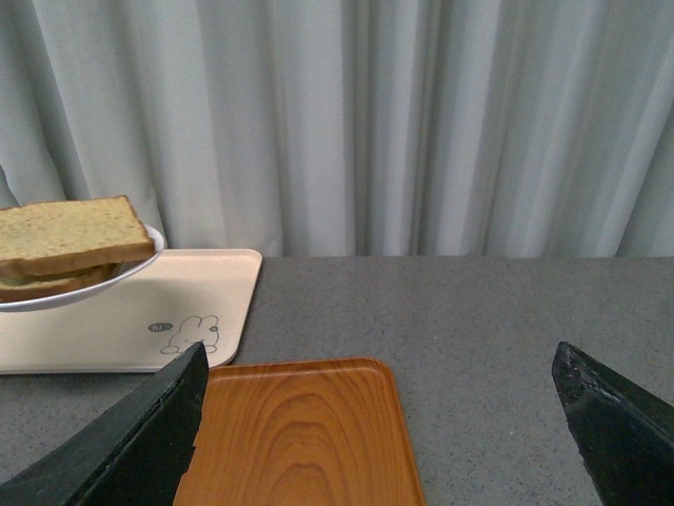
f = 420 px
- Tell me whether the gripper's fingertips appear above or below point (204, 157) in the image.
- In the image, the gripper's fingertips are below point (204, 157).
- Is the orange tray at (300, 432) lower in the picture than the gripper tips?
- Yes.
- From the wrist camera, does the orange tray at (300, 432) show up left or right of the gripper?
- To bring the tool in line with the orange tray at (300, 432), nudge it left.
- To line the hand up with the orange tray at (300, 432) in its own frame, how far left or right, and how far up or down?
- The alignment correction needed for the orange tray at (300, 432) in gripper coordinates is 0.044 m to the left and 0.275 m down.
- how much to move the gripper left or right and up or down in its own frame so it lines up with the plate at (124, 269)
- In the tool frame, pointing the fingers straight at the plate at (124, 269) calls for a shift of 0.224 m to the left and 0.151 m down.
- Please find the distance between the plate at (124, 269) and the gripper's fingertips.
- Straight-line range from the fingertips to the plate at (124, 269): 0.391 m.
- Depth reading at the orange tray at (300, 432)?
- The orange tray at (300, 432) lies at roughly 0.399 m from the camera.
